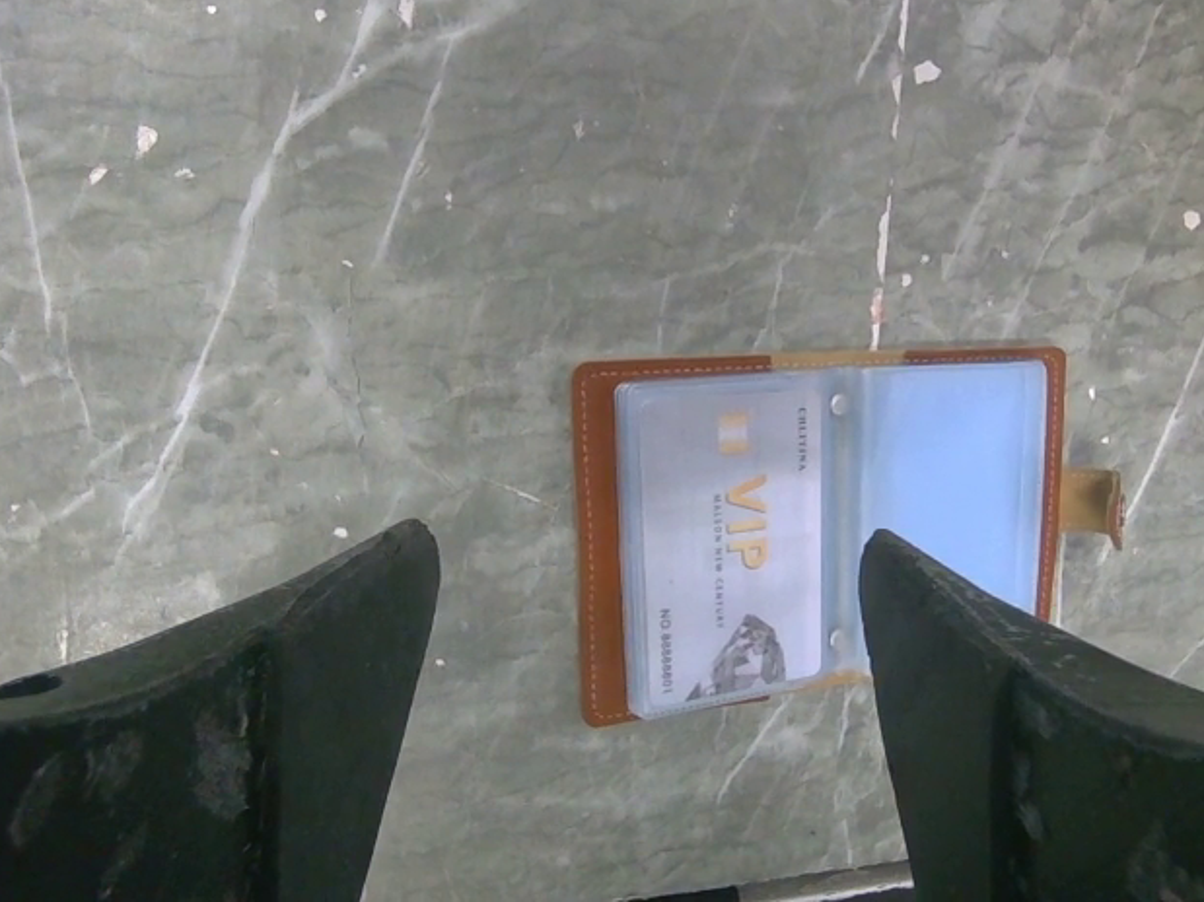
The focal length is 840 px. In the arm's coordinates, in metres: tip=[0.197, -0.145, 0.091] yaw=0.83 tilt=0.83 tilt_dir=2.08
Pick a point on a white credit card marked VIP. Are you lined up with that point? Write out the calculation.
White credit card marked VIP: at (732, 446)
Where the gripper would land if lowered vertically: (554, 468)
Error right in the picture ≈ 0.047 m
Error up in the picture ≈ 0.006 m
Picture right, in the arm's axes = (cos(yaw), sin(yaw)) = (cos(0.83), sin(0.83)) = (0.675, 0.738)
Picture up, in the arm's axes = (-sin(yaw), cos(yaw)) = (-0.738, 0.675)
Move = error right · picture right + error up · picture up = 0.047 · (0.675, 0.738) + 0.006 · (-0.738, 0.675) = (0.027, 0.039) m
New position = tip + move = (0.197, -0.145) + (0.027, 0.039) = (0.224, -0.106) m
Distance to move = √(0.027² + 0.039²) = 0.047 m
Lined up (within 0.02 m)? 0.047 ≥ 0.02, so no
